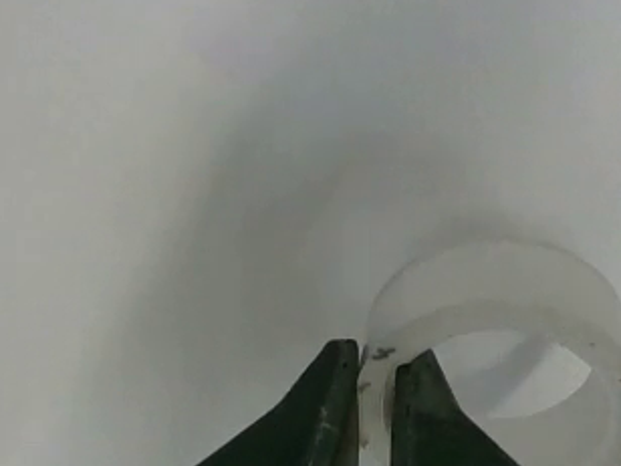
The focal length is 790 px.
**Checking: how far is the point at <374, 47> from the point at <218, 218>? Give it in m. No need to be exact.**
Best guess: 0.06 meters.

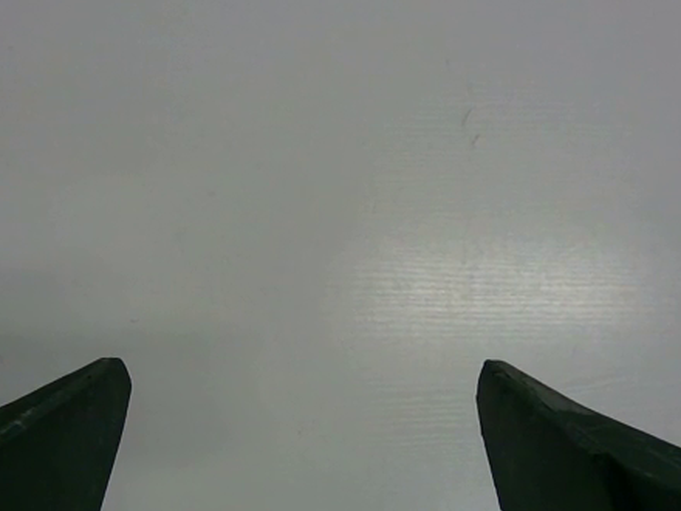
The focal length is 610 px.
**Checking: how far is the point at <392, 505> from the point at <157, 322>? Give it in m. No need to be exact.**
Best guess: 0.19 meters.

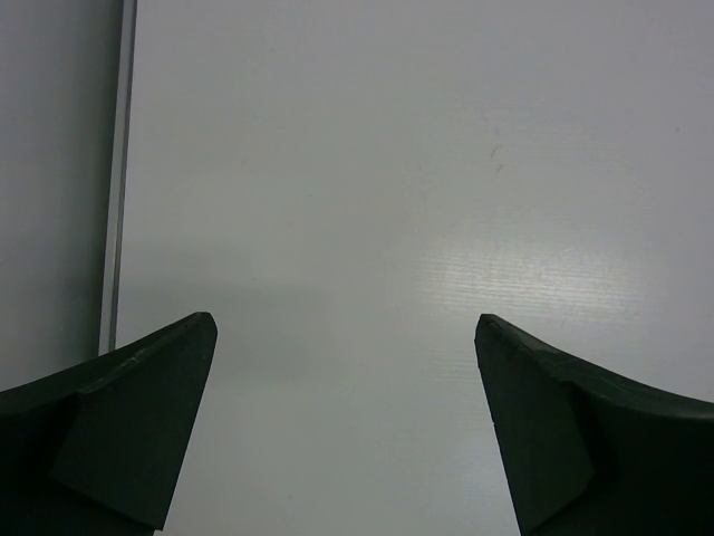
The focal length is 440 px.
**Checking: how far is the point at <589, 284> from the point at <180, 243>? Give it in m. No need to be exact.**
Best guess: 0.39 meters.

